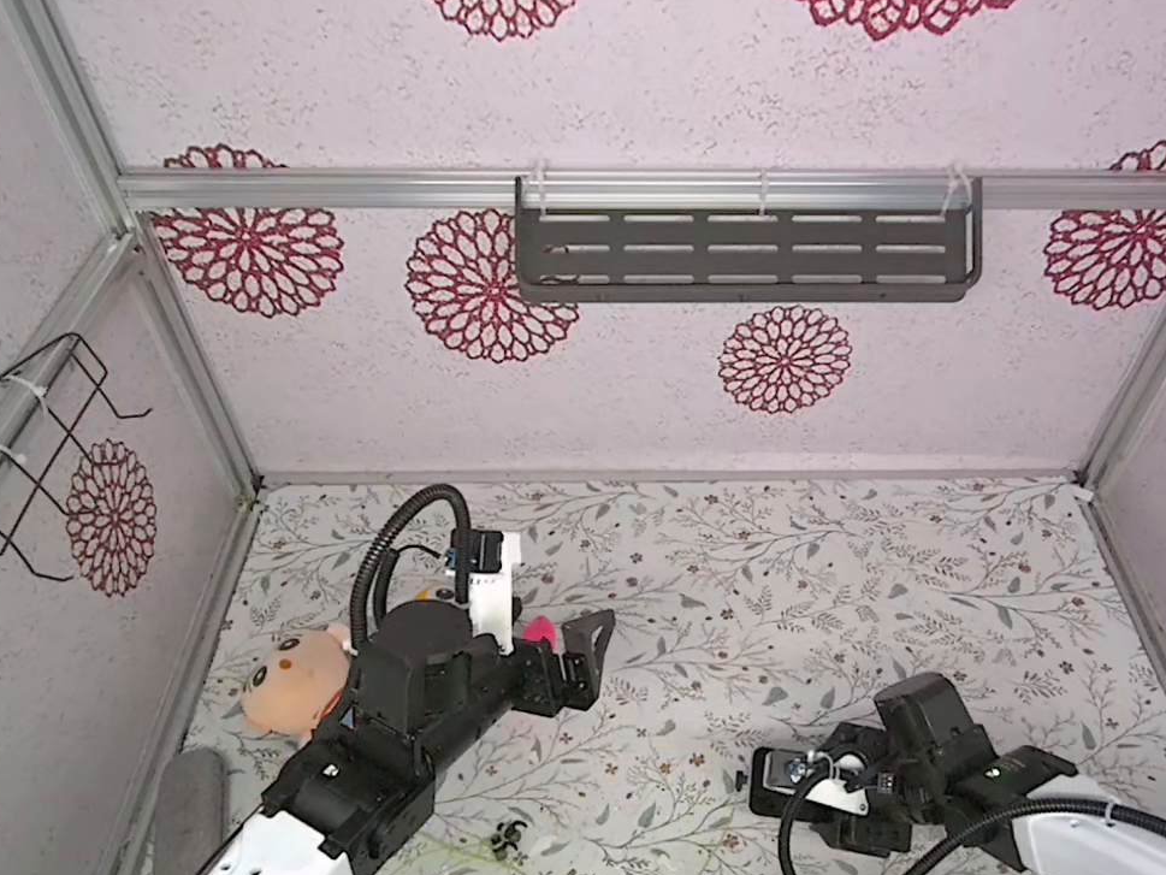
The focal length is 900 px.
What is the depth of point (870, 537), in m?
1.175
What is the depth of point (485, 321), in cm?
109.3
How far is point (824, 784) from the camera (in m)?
0.758
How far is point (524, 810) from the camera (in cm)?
93.4
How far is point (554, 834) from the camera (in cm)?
91.6
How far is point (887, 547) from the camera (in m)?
1.166
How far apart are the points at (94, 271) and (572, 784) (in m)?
0.722
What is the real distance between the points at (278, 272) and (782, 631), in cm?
72.4
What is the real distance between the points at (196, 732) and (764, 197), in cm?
84.7
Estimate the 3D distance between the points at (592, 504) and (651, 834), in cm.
46.8
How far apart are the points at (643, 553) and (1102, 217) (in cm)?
65.0
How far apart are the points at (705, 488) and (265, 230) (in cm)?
62.1
